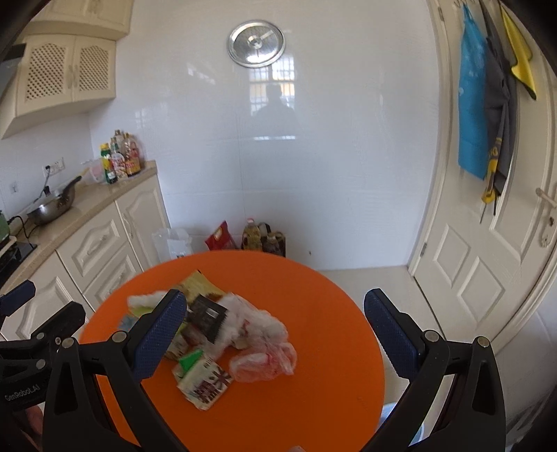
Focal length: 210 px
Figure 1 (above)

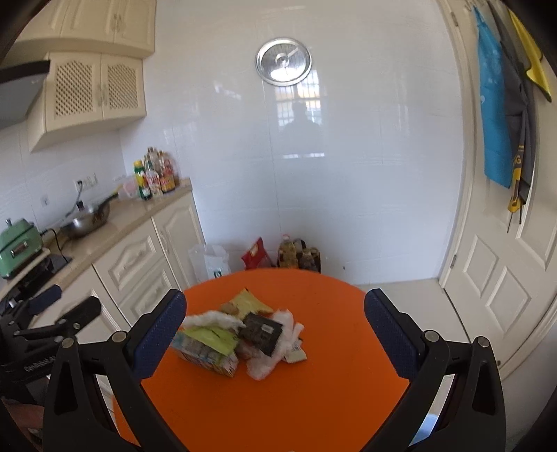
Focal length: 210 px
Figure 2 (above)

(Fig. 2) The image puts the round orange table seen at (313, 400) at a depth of 244 millimeters.
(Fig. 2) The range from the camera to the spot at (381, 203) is 1158 millimeters.
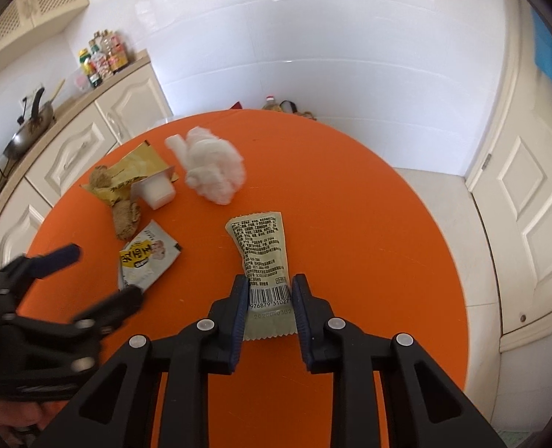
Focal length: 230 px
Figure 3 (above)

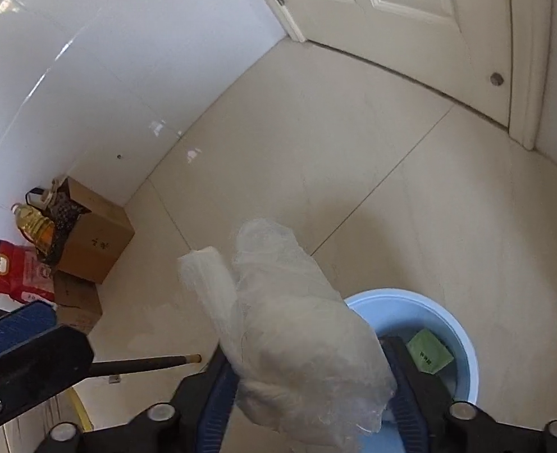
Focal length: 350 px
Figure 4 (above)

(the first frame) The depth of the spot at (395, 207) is 1240 millimeters.
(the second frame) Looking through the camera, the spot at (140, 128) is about 1160 millimeters away.
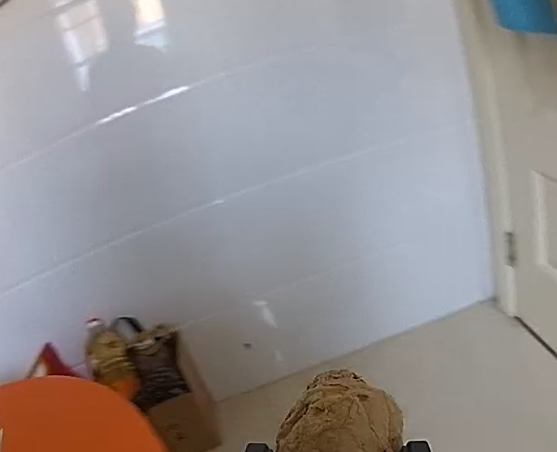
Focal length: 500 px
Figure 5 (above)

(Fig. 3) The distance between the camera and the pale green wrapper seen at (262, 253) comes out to 122 millimeters.
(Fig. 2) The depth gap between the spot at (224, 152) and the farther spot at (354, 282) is 269 millimeters.
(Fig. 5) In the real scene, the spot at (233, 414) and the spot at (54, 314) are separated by 615 millimeters, point to point.
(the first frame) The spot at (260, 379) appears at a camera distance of 244 millimeters.
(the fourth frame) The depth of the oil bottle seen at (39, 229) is 1011 millimeters.
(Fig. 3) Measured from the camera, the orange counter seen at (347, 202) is 172 millimeters away.
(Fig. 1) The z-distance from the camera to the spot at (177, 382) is 241 millimeters.
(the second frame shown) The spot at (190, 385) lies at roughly 274 millimeters from the camera.
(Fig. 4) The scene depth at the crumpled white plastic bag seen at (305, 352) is 87 millimeters.
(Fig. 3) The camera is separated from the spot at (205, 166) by 175 millimeters.
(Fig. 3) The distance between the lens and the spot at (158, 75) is 888 millimeters.
